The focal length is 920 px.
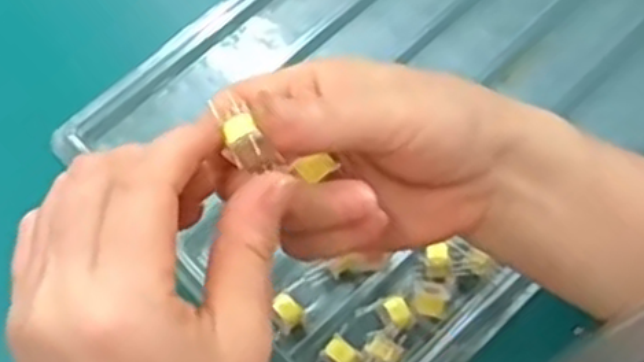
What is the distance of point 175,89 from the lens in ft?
1.565

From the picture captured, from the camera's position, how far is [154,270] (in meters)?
0.243

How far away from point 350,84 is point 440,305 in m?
0.137

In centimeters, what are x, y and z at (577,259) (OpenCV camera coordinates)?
(9.3, 2.8, 35.2)

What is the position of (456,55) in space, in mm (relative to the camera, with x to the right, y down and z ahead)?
(71, -67, 499)

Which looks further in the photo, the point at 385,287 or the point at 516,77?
the point at 516,77

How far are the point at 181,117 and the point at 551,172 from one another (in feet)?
0.677

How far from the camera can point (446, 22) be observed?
1.654 ft

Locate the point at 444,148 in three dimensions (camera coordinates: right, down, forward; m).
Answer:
(0.040, -0.011, 0.313)

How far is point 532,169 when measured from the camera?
13.26 inches

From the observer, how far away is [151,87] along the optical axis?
18.64 inches

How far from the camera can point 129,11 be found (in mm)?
691

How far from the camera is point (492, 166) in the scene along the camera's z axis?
327 mm

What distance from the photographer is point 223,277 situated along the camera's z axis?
0.267 metres

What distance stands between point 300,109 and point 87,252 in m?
0.082

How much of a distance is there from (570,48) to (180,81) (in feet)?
0.698

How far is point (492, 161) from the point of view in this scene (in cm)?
32.7

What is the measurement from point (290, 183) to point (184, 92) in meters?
0.219

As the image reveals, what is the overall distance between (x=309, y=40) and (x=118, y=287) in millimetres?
288
